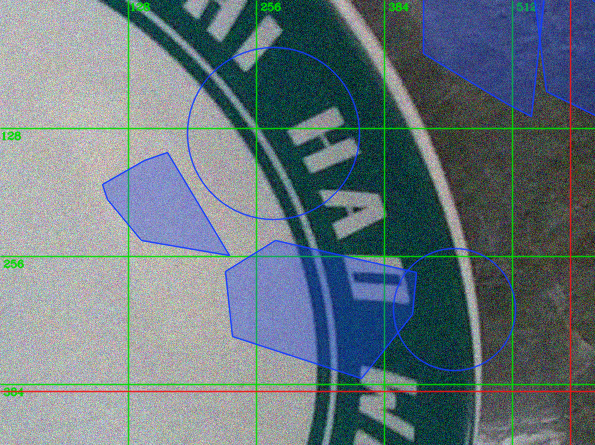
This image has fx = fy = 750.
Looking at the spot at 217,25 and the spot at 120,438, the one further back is the spot at 120,438.
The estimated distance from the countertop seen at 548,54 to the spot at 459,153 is two centimetres.
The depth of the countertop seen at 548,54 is ten centimetres.
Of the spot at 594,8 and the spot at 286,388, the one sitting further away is the spot at 286,388.
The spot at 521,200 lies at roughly eleven centimetres from the camera.
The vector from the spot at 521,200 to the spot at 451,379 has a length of three centimetres.
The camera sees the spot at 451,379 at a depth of eleven centimetres.
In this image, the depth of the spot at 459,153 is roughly eleven centimetres.
